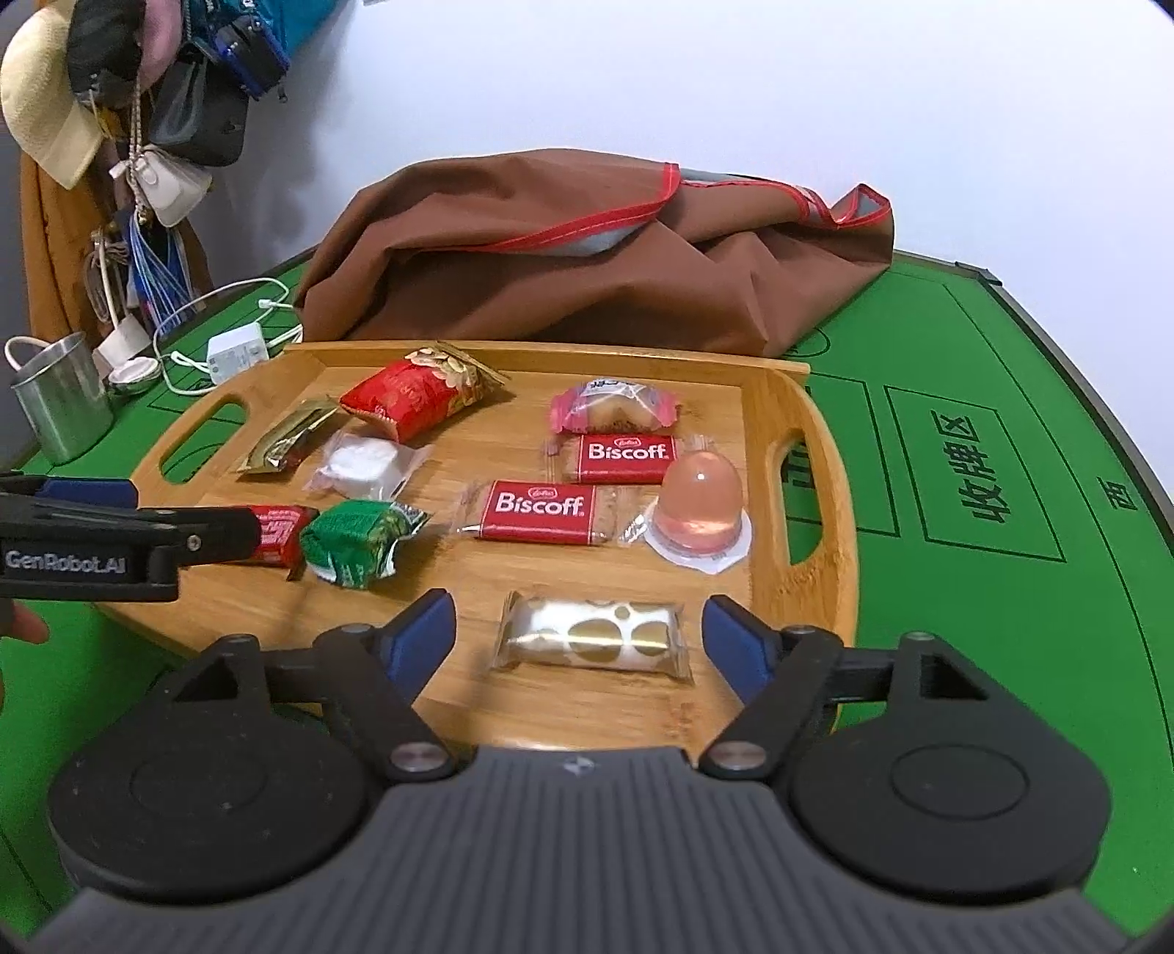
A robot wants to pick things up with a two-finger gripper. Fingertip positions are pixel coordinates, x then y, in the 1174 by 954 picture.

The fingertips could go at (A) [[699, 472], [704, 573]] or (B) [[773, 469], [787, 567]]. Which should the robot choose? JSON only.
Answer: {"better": "A", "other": "misses"}

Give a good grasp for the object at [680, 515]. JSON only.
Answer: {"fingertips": [[613, 522], [777, 509]]}

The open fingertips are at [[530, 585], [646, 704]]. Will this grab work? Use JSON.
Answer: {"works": false, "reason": "slips"}

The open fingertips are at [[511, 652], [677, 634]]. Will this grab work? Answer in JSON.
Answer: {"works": false, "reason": "too_narrow"}

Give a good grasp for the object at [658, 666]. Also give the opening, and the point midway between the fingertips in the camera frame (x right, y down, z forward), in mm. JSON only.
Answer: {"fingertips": [[583, 698], [598, 591]], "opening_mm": 46, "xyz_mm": [5, 61, 186]}

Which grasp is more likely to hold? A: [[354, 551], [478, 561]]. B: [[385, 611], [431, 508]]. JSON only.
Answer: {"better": "B", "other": "finger_hits_object"}

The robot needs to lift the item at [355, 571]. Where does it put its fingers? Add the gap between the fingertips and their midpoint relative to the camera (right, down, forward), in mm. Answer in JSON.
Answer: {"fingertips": [[283, 552], [452, 592]], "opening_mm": 87, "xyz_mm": [-90, 43, 210]}

